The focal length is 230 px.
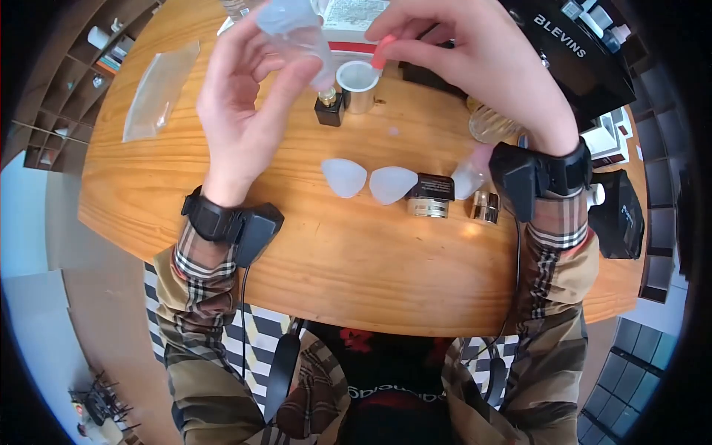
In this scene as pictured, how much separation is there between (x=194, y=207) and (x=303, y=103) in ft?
0.584

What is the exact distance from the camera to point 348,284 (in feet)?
0.830

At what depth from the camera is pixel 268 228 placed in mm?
197

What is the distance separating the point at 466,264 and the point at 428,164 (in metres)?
0.128

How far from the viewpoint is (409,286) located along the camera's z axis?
9.77 inches

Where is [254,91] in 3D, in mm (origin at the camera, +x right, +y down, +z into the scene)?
(-69, -98, 141)

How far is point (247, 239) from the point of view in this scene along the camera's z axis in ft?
0.656

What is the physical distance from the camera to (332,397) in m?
0.265

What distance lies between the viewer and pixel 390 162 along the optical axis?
0.818 feet

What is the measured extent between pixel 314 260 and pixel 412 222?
0.390 feet

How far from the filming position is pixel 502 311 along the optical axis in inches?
9.40

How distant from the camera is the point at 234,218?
197mm

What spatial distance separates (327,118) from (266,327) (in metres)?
1.080

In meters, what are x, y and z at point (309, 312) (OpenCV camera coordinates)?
(-0.045, 0.107, 0.255)

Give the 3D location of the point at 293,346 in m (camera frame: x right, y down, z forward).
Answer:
(-0.106, 0.249, 0.398)

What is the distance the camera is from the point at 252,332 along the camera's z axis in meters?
1.022

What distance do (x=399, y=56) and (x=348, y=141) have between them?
128 millimetres

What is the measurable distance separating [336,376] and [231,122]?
14.37 inches
